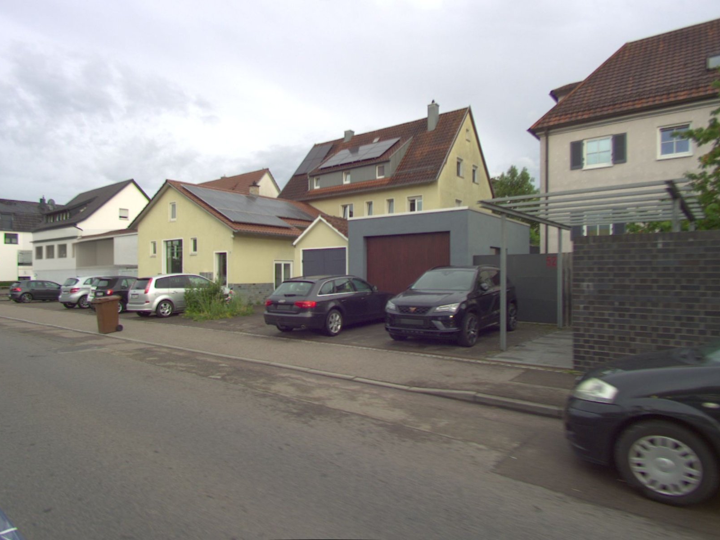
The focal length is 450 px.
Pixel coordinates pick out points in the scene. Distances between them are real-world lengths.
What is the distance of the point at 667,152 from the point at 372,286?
12874 millimetres

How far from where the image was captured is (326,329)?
417 inches

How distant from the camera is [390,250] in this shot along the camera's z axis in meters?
15.2

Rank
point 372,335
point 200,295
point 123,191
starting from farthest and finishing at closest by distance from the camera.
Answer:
point 123,191
point 200,295
point 372,335

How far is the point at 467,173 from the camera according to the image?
99.0 feet

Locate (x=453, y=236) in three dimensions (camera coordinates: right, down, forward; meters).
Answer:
(2.80, -0.97, 13.68)

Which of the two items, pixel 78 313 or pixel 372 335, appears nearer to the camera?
pixel 372 335

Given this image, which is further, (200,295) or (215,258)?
(215,258)

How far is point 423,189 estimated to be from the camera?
2711 cm

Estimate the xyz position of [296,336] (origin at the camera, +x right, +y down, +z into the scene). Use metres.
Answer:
(-1.51, 1.53, 10.49)

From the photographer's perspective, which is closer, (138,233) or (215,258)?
(215,258)

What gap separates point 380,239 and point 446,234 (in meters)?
2.44

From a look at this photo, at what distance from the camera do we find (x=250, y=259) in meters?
21.6

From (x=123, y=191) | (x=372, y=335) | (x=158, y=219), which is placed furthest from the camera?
(x=123, y=191)

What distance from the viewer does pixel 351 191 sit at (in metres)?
29.6

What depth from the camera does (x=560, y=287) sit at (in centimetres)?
1231

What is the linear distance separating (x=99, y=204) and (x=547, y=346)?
4981cm

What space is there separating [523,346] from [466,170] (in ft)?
75.6

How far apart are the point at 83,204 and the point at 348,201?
3647 cm

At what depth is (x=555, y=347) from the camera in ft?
28.6

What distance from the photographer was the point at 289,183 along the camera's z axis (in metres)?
34.9

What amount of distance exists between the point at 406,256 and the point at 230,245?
9.64m

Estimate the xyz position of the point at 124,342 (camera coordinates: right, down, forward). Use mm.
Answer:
(-5901, 1763, 10884)
